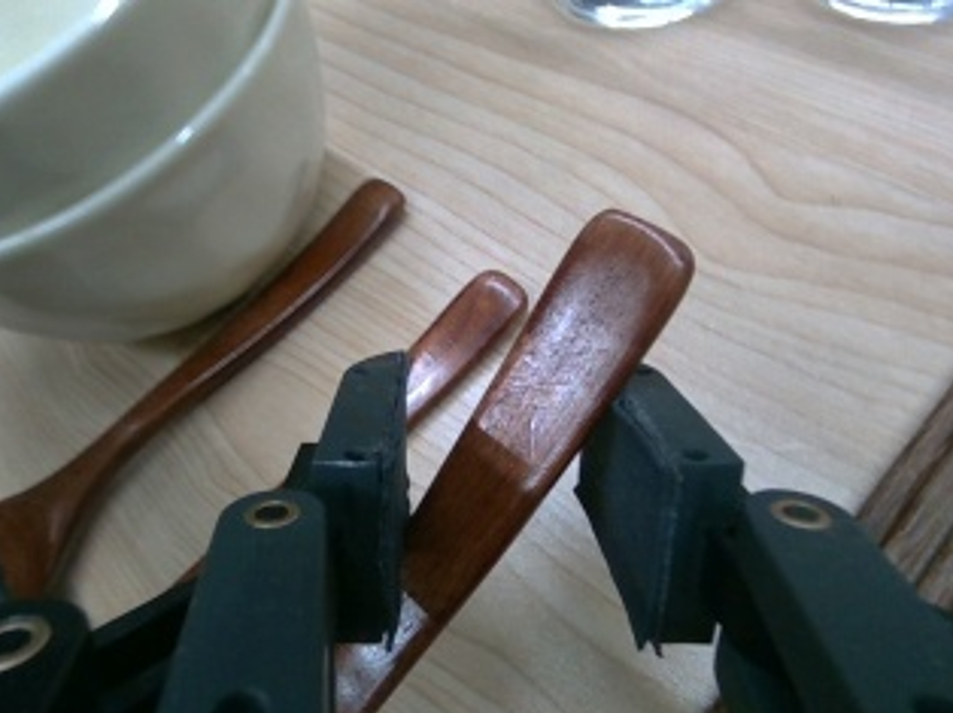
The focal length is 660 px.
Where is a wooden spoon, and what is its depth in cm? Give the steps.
Pixel: (614, 292)
Opposite edges: (457, 447), (537, 501)
Span in the image = √((537 − 457)² + (501 − 447)²) = 97 px
Real span ≈ 1.2 cm
Distance from the camera = focal length × real span ÷ span in the image = 660 × 1.2 ÷ 97 = 8.2 cm
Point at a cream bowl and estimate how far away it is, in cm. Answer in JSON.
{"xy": [119, 268], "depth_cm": 12.8}
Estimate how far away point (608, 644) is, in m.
0.12
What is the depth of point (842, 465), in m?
0.13
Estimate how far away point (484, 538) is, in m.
0.08
